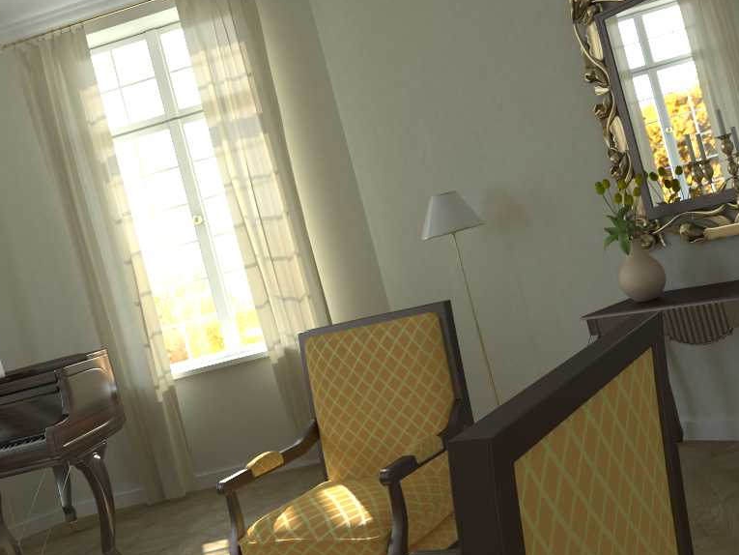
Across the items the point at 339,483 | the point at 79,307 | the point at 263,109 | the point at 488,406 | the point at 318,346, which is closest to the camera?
the point at 339,483

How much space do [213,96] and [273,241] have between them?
3.63 ft

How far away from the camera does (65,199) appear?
236 inches

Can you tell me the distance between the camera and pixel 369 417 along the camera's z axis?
3.01 meters

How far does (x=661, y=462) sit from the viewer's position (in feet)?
4.34

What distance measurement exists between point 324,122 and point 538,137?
5.91 ft

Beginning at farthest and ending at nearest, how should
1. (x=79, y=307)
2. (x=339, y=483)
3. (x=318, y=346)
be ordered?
(x=79, y=307) > (x=318, y=346) > (x=339, y=483)

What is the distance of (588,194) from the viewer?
15.0 feet

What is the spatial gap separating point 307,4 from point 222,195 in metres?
1.53

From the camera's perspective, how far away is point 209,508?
556 centimetres

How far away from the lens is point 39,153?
6.22 metres

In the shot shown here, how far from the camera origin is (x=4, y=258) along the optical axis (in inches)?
247

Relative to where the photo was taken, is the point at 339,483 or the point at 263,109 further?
the point at 263,109

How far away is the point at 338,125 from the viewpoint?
5.98 m

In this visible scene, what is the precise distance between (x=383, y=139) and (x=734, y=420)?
275 centimetres

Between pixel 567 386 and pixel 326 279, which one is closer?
pixel 567 386

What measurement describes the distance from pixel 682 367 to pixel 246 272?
2917mm

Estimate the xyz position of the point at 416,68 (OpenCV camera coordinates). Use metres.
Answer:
(0.29, -1.30, 5.32)

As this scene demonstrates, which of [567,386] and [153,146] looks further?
[153,146]

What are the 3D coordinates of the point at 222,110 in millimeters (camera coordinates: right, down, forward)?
(-1016, -1153, 5880)

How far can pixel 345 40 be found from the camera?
5771 mm

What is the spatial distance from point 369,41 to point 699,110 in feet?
7.74

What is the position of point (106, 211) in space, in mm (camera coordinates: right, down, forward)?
(-1857, -467, 5986)
